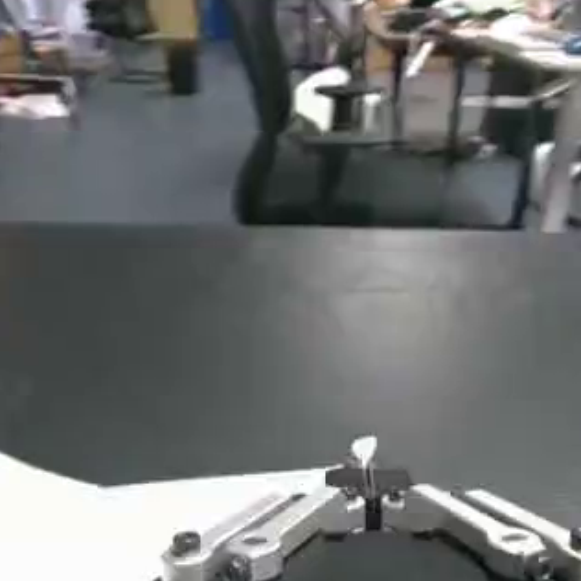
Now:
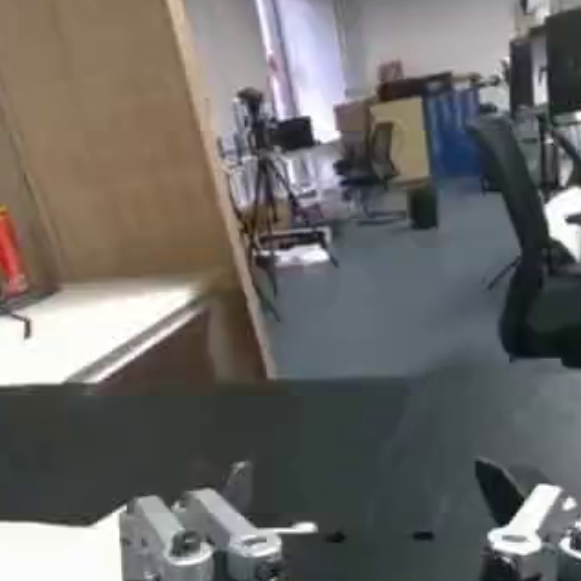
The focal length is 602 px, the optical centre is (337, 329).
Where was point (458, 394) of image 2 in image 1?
[80, 239]
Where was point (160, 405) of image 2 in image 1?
out of view
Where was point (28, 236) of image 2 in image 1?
out of view
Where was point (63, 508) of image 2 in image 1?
out of view
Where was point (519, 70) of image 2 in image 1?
out of view
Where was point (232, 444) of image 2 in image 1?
out of view
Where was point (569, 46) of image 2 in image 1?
out of view
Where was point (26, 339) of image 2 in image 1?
out of view
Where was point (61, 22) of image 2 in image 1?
out of view
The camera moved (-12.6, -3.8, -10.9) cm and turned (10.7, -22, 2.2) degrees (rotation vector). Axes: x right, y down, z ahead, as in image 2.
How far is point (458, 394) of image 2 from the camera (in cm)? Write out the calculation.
In image 1: (80, 239)
Lens distortion: small
Without the rotation = (80, 239) rotated by (-10.7, 22, -2.2) degrees = (326, 361)
Shift in x = 326 − 458 = -132 px
Pixels from centre = 326 − 337 = -11 px
Depth = (focal length × move right − pixels from centre × move ahead) ÷ shift = (602 × (-12.6) − (-11) × (-10.9)) ÷ (-132) = (-7585.2 − 119.9) ÷ (-132) = -7705.1 ÷ (-132) = 58.4 cm
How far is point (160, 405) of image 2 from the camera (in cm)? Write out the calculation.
In image 1: out of view, so can't triangulate
Depth ≈ 68.2 cm
